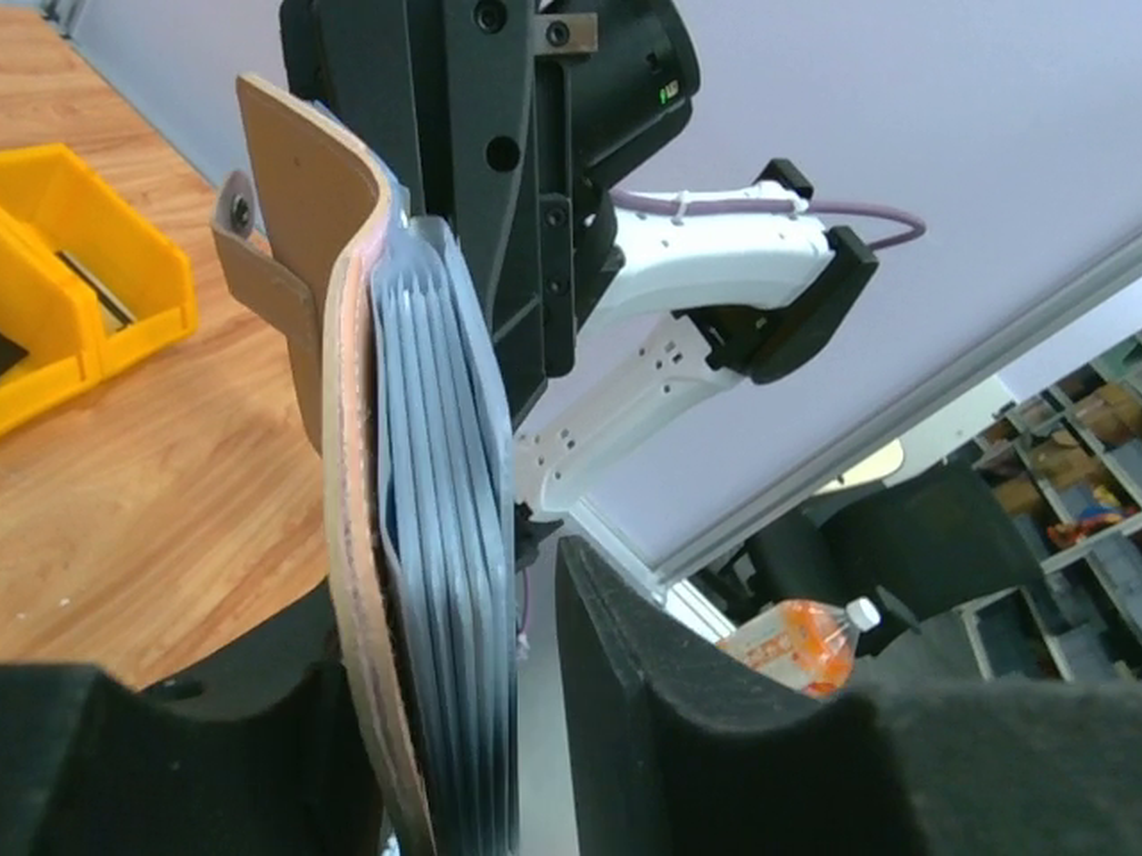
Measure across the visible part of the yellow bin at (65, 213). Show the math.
Physical span ≈ 18.4 cm
Opposite edges: (17, 151), (168, 343)
Span in pixels = √((168 - 17)² + (343 - 151)²) = 244 px
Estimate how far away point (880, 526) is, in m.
2.590
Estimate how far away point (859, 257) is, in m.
0.444
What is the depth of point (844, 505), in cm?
277.3
